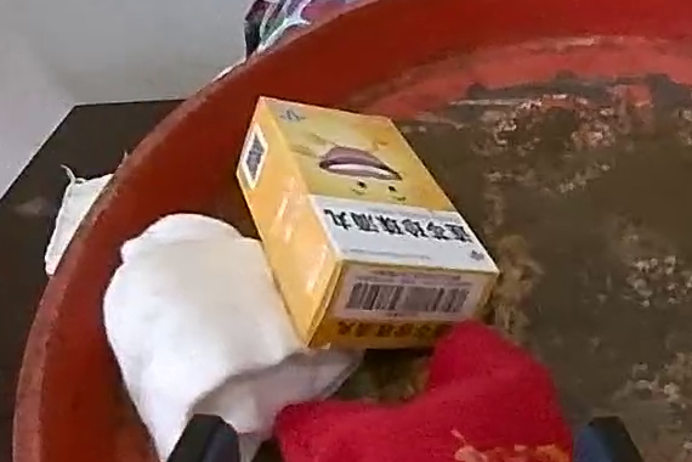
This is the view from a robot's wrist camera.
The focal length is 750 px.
Moving the white sock over to the yellow box at (349, 221) requires a horizontal shift in the frame to the right.
The way the yellow box at (349, 221) must go, vertically in the frame, to land at the white sock is down.
